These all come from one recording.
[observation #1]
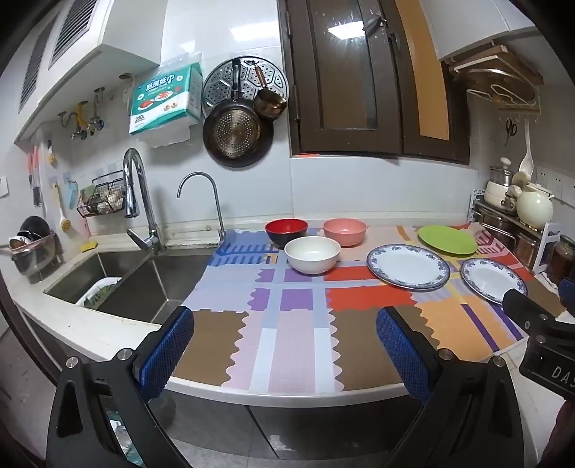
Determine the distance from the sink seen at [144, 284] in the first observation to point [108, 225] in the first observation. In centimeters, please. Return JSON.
{"result_cm": 45.2}

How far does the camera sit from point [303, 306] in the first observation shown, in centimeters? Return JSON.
{"result_cm": 39.6}

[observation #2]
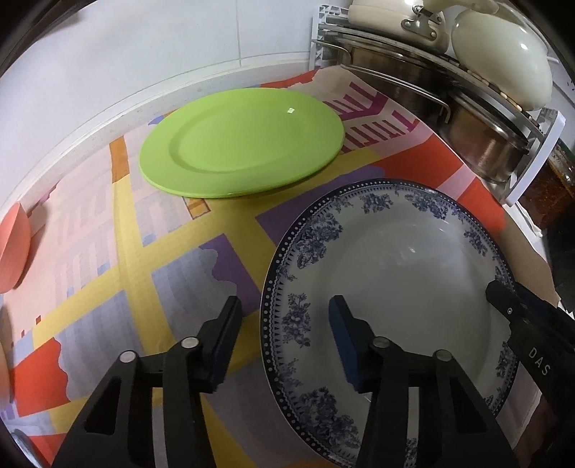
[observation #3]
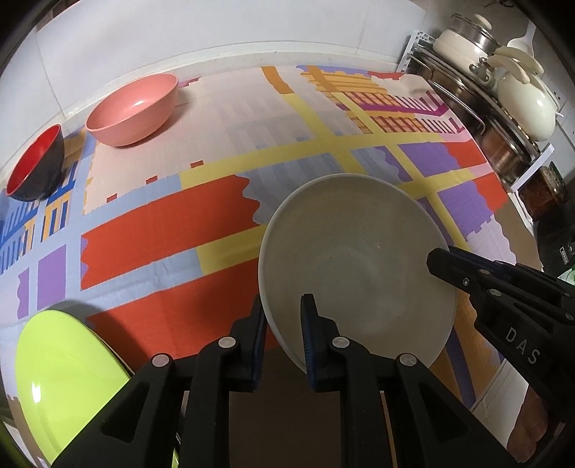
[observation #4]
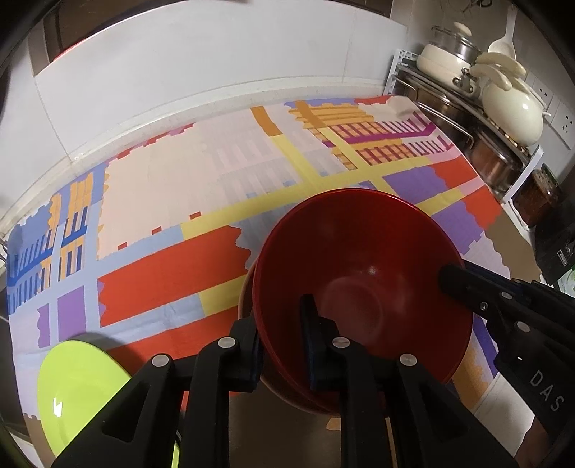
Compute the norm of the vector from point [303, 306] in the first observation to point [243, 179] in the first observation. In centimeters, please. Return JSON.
{"result_cm": 46.5}

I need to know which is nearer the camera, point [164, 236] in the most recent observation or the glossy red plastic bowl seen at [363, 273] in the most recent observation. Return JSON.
{"result": "glossy red plastic bowl seen at [363, 273] in the most recent observation"}

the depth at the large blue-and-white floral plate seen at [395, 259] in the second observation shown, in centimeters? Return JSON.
{"result_cm": 13.9}

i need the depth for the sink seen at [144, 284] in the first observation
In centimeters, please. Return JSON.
{"result_cm": 63.0}

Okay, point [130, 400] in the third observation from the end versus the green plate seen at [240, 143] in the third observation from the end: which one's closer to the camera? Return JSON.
{"result": "point [130, 400] in the third observation from the end"}

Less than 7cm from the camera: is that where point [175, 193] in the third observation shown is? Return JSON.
{"result": false}

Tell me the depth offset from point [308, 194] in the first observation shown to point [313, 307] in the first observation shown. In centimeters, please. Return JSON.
{"result_cm": -30.2}

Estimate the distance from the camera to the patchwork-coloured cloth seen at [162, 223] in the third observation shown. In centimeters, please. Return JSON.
{"result_cm": 16.4}

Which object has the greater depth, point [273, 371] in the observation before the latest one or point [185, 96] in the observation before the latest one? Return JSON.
{"result": "point [185, 96] in the observation before the latest one"}

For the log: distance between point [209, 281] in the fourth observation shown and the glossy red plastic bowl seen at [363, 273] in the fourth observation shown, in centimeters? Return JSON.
{"result_cm": 13.2}

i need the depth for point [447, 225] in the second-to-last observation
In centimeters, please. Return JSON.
{"result_cm": 19.8}

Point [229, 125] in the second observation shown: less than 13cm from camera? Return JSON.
{"result": false}

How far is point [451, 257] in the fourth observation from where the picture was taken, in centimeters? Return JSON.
{"result_cm": 10.4}

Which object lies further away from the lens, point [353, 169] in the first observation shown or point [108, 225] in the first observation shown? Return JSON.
{"result": "point [108, 225] in the first observation shown"}

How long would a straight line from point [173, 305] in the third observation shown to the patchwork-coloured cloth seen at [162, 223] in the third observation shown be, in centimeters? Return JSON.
{"result_cm": 7.0}

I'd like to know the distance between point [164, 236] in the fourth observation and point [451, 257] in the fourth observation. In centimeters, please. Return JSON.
{"result_cm": 25.5}

